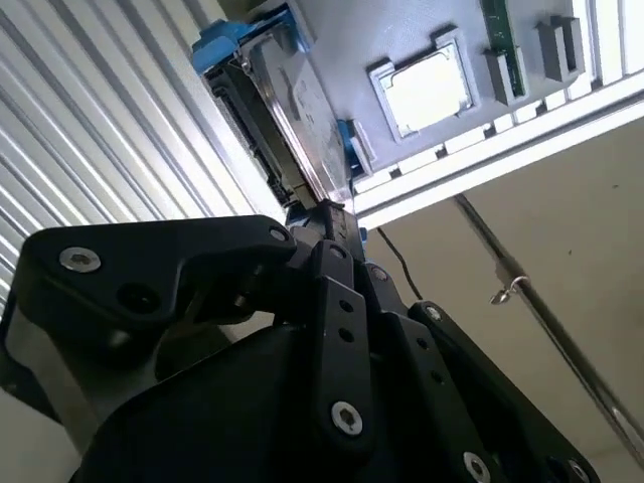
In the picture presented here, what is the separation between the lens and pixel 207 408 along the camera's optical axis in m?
0.064

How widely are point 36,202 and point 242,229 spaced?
0.329m

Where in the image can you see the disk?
[301,110]

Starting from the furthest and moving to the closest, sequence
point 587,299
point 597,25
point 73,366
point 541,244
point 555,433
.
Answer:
point 587,299
point 541,244
point 597,25
point 555,433
point 73,366

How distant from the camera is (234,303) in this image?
0.348 feet

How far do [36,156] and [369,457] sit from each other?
36.4 centimetres

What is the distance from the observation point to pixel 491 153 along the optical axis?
318 mm

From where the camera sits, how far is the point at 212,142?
313mm

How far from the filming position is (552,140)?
1.008ft

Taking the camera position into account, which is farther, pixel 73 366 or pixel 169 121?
pixel 169 121

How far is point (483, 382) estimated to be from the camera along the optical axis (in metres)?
0.095

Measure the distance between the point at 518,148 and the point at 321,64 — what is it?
0.168 metres

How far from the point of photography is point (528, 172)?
44.42 inches

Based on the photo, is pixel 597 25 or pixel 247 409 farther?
pixel 597 25

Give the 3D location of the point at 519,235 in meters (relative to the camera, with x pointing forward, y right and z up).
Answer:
(1.246, 0.627, 0.012)

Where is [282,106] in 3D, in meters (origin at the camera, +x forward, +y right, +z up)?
(0.151, -0.014, 0.051)

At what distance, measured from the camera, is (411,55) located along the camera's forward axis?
0.272 m

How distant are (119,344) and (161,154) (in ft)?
0.925

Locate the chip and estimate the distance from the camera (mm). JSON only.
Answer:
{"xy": [427, 88], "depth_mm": 274}
